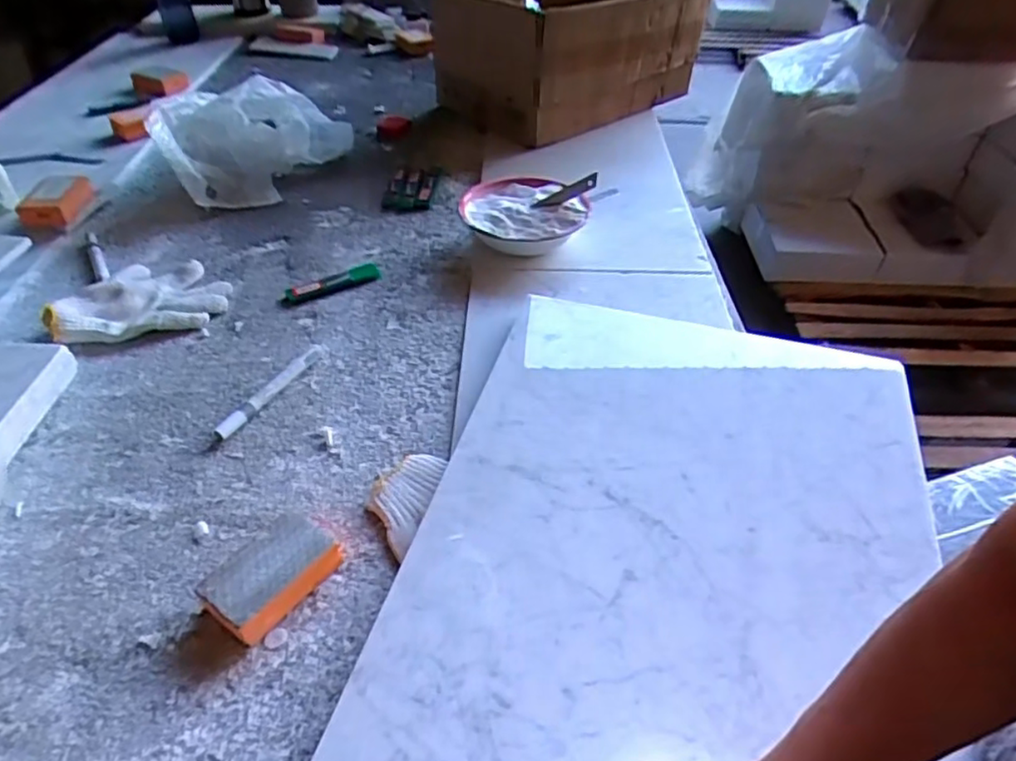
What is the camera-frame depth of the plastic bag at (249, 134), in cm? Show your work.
Edges: (172, 170), (350, 123)
Real size parallel to the image plane ≈ 27.2 cm
Size in the image = √((350 − 172)² + (170 − 123)²) = 184 px
Focal length ≈ 650 px
Distance = focal length × real size / size in the image = 650 × 27.2 / 184 = 96.1 cm
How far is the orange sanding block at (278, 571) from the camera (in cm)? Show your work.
Edges: (219, 622), (320, 526)
Real size parallel to the image plane ≈ 10.8 cm
Size in the image = √((320 − 219)² + (622 − 526)²) = 139 px
Distance = focal length × real size / size in the image = 650 × 10.8 / 139 = 50.5 cm
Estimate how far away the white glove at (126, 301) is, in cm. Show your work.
Edges: (41, 318), (232, 286)
Real size parallel to the image plane ≈ 23.0 cm
Size in the image = √((232 − 41)² + (318 − 286)²) = 194 px
Distance = focal length × real size / size in the image = 650 × 23.0 / 194 = 77.1 cm
